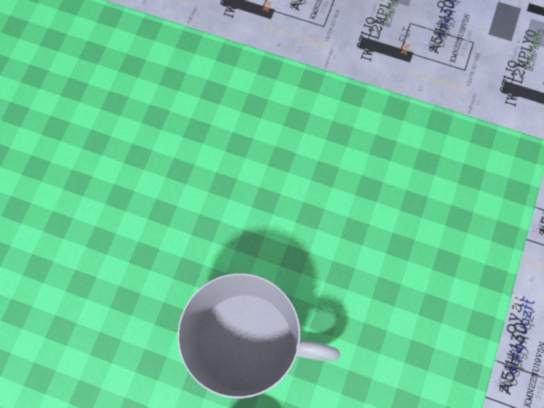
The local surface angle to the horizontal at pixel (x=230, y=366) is 0°.
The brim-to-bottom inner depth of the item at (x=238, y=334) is 8 centimeters.
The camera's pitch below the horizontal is 74°.
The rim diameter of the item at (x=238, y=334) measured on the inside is 9 centimeters.
